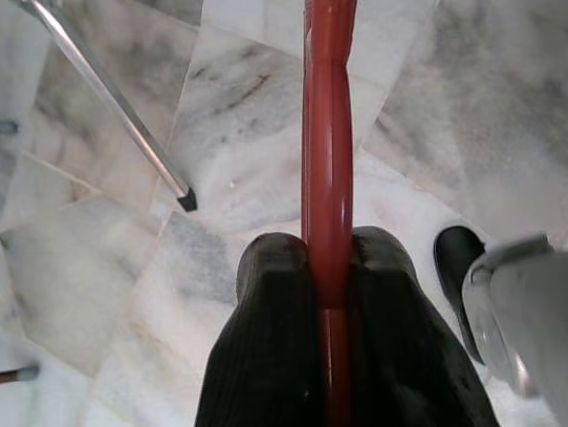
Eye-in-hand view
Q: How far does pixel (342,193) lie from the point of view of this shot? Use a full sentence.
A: Pixel (342,193) sits 0.078 m from the camera.
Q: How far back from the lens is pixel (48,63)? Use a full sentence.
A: The range from the camera to pixel (48,63) is 0.839 m.
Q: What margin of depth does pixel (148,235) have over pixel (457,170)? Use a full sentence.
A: From the viewpoint, pixel (148,235) is farther than pixel (457,170) by approximately 0.124 m.
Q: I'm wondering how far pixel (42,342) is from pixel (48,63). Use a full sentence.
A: Pixel (42,342) lies at a distance from pixel (48,63) of about 0.528 m.
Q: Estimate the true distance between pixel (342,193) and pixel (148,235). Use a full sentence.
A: The Euclidean distance from pixel (342,193) to pixel (148,235) measures 0.706 m.
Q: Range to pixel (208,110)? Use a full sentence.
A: The distance from the camera to pixel (208,110) is 0.726 m.
